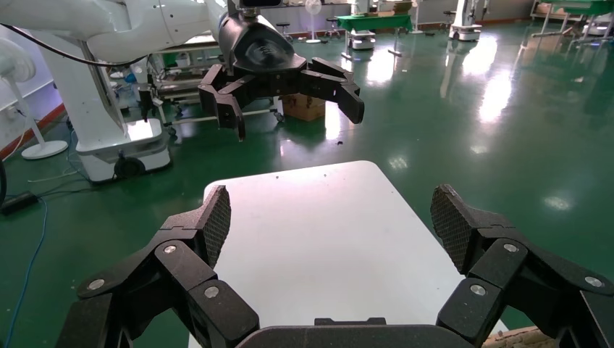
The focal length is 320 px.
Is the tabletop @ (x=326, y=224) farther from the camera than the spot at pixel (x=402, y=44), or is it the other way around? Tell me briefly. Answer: My answer is the spot at pixel (x=402, y=44).
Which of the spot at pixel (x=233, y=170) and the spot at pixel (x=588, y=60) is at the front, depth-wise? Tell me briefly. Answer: The spot at pixel (x=233, y=170) is nearer the lens.
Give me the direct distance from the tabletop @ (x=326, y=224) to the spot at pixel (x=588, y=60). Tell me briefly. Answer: Roughly 5.60 m.
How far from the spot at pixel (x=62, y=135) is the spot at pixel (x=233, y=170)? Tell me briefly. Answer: They're about 1.80 m apart.
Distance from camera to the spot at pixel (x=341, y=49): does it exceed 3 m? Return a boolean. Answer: True
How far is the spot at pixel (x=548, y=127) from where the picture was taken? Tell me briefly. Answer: Roughly 2.71 m.
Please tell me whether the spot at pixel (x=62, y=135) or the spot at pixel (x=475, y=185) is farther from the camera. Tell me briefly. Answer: The spot at pixel (x=62, y=135) is further.
